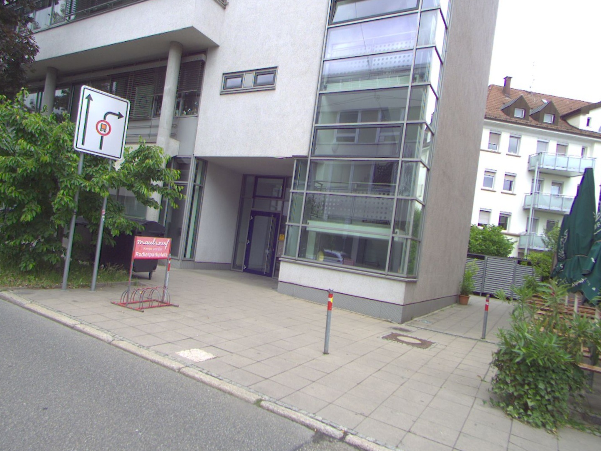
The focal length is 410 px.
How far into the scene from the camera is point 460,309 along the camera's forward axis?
1451 centimetres

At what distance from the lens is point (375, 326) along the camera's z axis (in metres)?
8.81

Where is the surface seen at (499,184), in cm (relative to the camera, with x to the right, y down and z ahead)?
(1632, -323, 3502)

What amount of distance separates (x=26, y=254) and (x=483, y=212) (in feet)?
111

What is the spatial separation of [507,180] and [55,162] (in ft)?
117

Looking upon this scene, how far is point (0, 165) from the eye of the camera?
7.11 meters

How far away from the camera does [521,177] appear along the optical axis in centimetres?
3525

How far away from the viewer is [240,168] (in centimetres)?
1436

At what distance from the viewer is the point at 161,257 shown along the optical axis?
748cm

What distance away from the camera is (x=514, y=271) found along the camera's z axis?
2313cm

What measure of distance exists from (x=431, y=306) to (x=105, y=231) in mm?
9044

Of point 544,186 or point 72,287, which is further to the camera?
point 544,186

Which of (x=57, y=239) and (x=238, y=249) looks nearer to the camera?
(x=57, y=239)

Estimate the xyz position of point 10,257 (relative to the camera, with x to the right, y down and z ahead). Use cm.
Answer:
(-631, 67, 857)

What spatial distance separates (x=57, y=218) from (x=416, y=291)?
8.52 metres

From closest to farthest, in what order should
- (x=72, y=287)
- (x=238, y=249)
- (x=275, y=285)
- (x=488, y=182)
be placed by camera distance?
(x=72, y=287), (x=275, y=285), (x=238, y=249), (x=488, y=182)

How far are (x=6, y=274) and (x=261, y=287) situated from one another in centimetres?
624

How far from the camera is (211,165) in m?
14.0

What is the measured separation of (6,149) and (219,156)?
616cm

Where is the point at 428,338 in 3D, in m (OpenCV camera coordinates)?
(2.54, 2.17, 8.31)

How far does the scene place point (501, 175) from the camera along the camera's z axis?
1379 inches

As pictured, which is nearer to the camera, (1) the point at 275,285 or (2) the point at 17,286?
(2) the point at 17,286

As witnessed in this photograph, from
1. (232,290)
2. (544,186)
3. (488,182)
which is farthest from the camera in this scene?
(488,182)
